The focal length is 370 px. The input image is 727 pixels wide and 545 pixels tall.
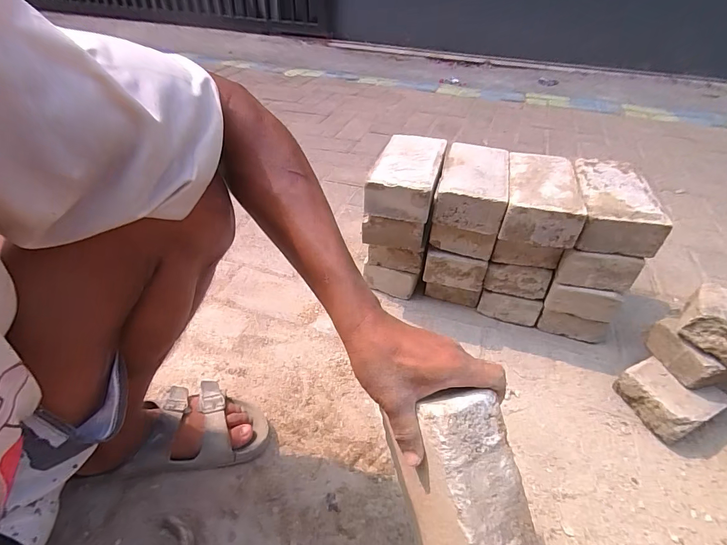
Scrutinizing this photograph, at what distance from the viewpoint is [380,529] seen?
0.445 metres

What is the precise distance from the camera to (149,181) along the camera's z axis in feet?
0.770

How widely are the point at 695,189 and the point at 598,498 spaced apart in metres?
0.990

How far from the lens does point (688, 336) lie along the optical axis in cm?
51.5

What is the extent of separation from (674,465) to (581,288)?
0.273 metres

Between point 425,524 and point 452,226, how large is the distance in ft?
1.366

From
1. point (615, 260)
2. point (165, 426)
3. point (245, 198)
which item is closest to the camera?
point (245, 198)

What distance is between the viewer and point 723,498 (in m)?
0.483

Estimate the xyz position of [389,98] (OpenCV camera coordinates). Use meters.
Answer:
(0.111, -0.739, 1.589)

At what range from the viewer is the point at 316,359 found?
0.641 meters

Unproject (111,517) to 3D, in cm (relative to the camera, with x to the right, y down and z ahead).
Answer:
(-31.9, 31.0, 44.5)

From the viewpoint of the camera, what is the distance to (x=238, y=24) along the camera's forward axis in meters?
2.147

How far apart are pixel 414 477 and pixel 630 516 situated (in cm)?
36.1

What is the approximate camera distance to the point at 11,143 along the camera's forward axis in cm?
17.3

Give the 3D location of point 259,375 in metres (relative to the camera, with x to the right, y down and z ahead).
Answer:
(-0.176, 0.175, 0.607)

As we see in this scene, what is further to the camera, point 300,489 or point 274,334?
point 274,334

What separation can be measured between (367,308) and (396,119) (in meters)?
1.309

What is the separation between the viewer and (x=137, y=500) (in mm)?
457

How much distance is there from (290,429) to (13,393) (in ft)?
1.247

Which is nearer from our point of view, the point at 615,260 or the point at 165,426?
the point at 165,426

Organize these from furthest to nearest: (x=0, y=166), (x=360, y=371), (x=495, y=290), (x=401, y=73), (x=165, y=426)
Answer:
1. (x=401, y=73)
2. (x=495, y=290)
3. (x=165, y=426)
4. (x=360, y=371)
5. (x=0, y=166)

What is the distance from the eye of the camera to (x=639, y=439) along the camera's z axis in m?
0.540

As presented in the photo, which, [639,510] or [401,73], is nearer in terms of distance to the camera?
[639,510]
